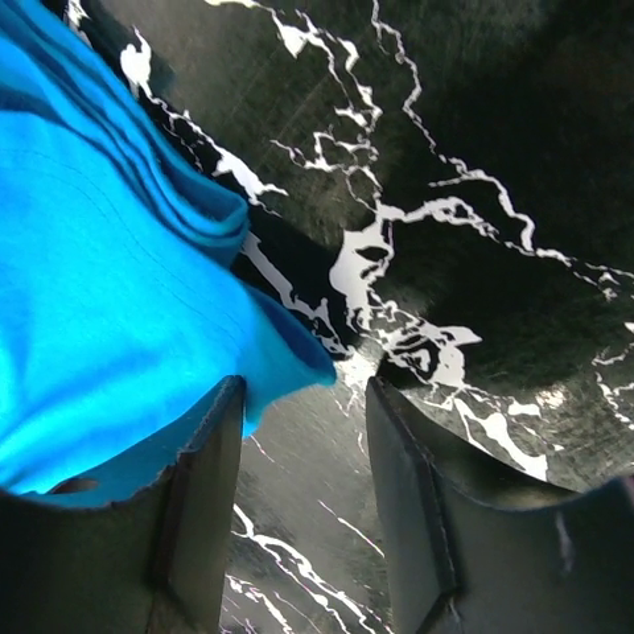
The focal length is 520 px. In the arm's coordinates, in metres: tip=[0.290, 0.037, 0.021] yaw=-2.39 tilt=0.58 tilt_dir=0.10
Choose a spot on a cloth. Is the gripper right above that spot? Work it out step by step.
Cloth: at (64, 307)
Where the gripper would land: (303, 389)
Error right in the picture ≈ -0.095 m
Error up in the picture ≈ 0.005 m
Picture right, in the arm's axes = (cos(yaw), sin(yaw)) = (cos(-2.39), sin(-2.39)) = (-0.731, -0.683)
Picture up, in the arm's axes = (-sin(yaw), cos(yaw)) = (0.683, -0.731)
Move = error right × picture right + error up × picture up = -0.095 × (-0.731, -0.683) + 0.005 × (0.683, -0.731) = (0.073, 0.061) m
Goal = tip + move = (0.290, 0.037) + (0.073, 0.061) = (0.363, 0.098) m
Length of the move = √(0.073² + 0.061²) = 0.095 m
Lined up (within 0.02 m)? 0.095 ≥ 0.02, so no
